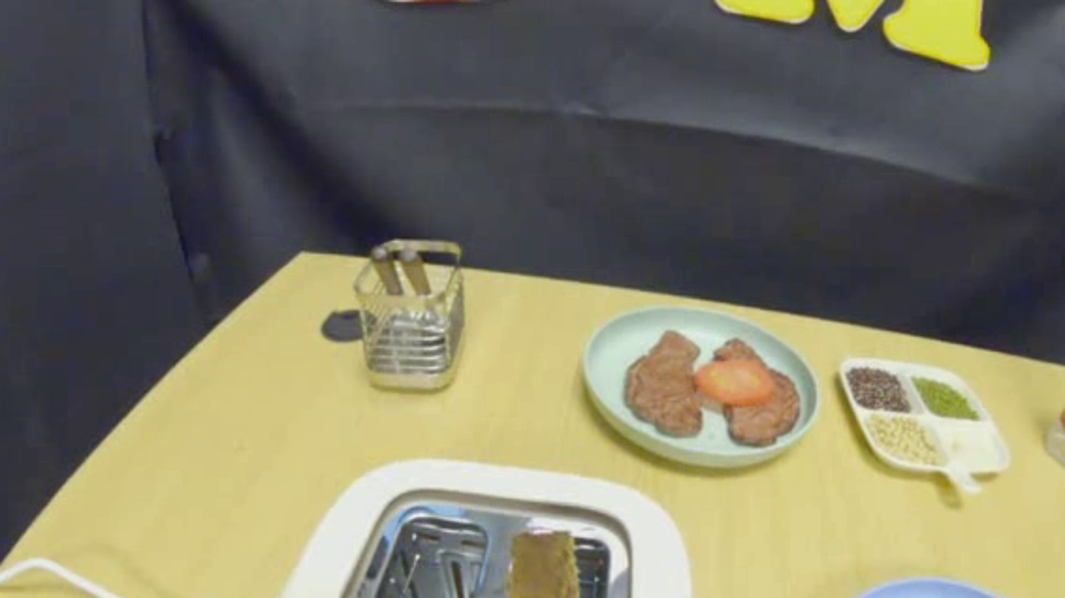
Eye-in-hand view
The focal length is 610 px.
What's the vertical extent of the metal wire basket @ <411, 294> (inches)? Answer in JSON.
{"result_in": 5.1}
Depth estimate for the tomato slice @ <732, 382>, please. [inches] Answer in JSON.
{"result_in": 19.2}
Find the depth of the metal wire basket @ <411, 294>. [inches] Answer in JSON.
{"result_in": 16.9}
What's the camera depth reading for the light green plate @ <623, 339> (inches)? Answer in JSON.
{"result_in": 21.3}
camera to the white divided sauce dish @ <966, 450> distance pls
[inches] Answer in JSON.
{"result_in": 17.4}
